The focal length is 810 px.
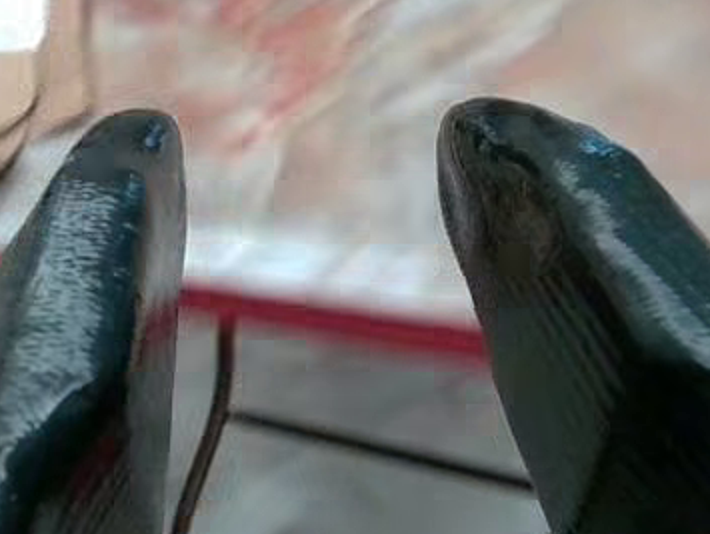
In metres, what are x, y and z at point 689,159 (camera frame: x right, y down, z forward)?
(0.086, -0.029, 0.225)

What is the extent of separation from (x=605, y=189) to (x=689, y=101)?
193 mm

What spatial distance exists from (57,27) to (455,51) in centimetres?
20.6

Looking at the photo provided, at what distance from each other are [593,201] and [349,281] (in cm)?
14.7

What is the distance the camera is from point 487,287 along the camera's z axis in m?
0.090

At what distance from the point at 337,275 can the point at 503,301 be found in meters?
0.133

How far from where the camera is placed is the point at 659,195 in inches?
2.79

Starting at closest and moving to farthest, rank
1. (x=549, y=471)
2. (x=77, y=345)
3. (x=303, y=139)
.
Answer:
(x=77, y=345) → (x=549, y=471) → (x=303, y=139)

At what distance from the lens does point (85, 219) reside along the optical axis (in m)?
0.063

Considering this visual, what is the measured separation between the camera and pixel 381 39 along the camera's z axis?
1.013 ft

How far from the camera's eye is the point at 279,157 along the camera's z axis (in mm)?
262

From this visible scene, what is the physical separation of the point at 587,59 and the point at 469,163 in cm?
19.9

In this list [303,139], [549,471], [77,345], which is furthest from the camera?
[303,139]

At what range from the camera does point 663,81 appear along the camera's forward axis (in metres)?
0.253

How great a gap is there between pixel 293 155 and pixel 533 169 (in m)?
0.193

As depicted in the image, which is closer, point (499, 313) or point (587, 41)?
point (499, 313)

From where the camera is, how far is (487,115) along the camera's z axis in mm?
88

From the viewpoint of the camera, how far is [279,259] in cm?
22.5

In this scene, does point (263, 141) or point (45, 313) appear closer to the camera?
point (45, 313)

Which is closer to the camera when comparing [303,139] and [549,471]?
[549,471]

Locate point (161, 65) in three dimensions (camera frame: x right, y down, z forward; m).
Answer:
(-0.082, -0.085, 0.333)

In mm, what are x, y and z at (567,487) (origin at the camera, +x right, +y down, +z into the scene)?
(18, 19, 75)

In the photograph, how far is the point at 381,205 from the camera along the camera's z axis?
0.770ft
